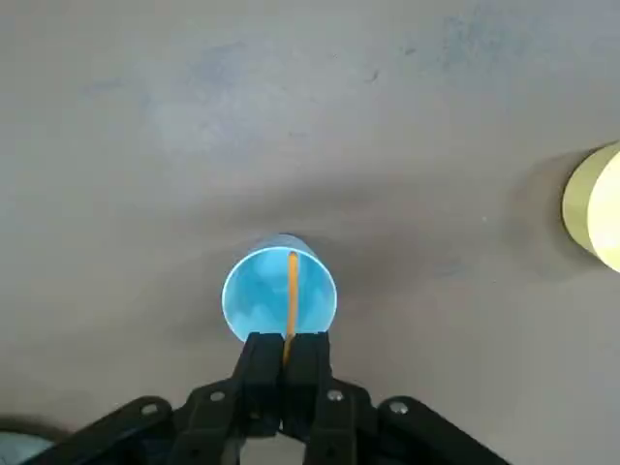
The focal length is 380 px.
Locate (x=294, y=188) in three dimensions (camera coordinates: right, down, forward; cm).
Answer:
(-1.6, -4.0, 31.2)

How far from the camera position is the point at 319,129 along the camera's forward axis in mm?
303

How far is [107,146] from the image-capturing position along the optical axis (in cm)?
29.3

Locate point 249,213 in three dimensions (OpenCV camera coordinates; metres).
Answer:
(-0.053, -0.019, 0.314)

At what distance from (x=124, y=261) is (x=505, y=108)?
0.344 m

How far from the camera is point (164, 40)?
11.00 inches

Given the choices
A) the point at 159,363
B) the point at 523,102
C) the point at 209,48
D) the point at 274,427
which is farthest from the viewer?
the point at 159,363

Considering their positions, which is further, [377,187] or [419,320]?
[419,320]

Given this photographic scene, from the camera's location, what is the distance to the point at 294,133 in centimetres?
30.2

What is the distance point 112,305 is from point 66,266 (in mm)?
49

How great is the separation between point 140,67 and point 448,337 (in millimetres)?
351

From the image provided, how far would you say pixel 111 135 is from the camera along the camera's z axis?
291 millimetres

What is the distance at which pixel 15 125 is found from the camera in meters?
0.285

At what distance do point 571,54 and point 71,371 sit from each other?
1.672 feet

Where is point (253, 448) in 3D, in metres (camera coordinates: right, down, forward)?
(-0.059, 0.210, 0.370)

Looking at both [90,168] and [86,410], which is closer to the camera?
[90,168]

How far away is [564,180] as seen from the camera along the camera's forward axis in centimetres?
32.9

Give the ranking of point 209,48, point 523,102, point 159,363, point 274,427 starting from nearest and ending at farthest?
1. point 274,427
2. point 209,48
3. point 523,102
4. point 159,363

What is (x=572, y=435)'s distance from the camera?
0.396 m

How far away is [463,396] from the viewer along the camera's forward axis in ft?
1.225

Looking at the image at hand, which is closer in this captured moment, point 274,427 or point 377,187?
point 274,427

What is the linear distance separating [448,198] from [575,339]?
0.202 m

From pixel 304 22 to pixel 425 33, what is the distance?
0.314ft
